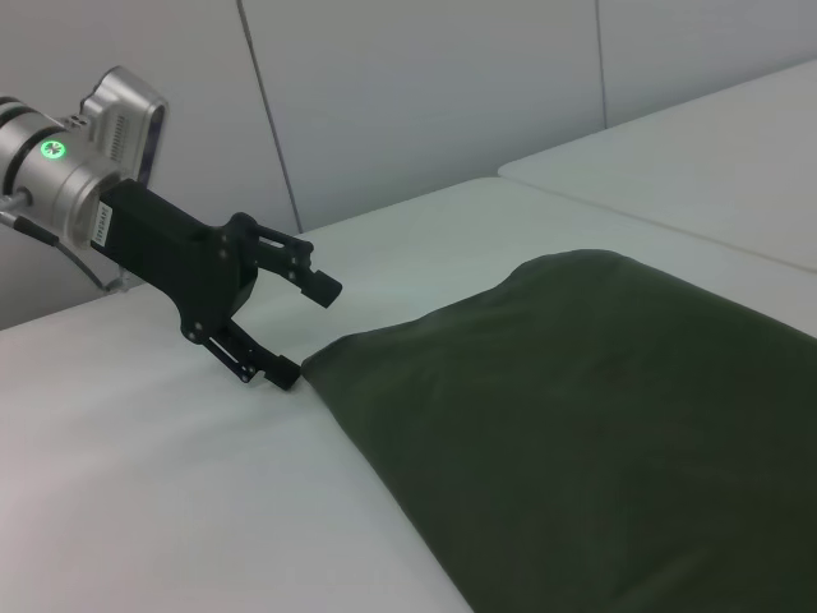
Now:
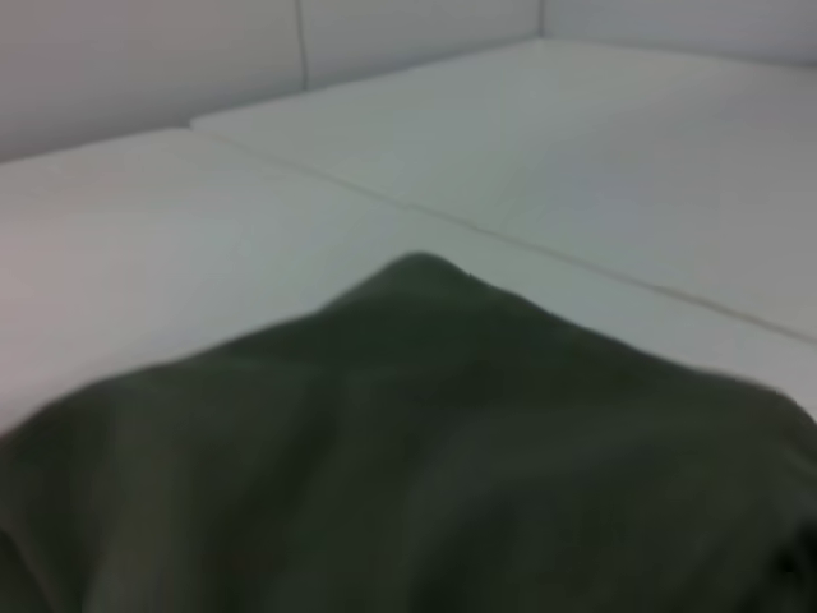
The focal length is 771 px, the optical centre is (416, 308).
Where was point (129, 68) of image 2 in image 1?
[438, 122]
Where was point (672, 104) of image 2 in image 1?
out of view
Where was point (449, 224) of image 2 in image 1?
[789, 266]
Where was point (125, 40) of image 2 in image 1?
[435, 97]
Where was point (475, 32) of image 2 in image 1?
[782, 41]
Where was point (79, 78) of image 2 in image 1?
[397, 136]
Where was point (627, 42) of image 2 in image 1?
out of view
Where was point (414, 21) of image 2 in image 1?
[714, 38]
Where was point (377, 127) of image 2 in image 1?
[682, 157]
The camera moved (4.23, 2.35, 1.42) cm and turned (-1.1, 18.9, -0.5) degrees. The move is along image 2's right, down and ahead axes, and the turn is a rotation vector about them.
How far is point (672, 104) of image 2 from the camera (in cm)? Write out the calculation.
Match in image 1: out of view, so can't triangulate
Estimated depth ≈ 83.7 cm
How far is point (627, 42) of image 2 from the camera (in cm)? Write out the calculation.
Match in image 1: out of view, so can't triangulate
Estimated depth ≈ 107.8 cm
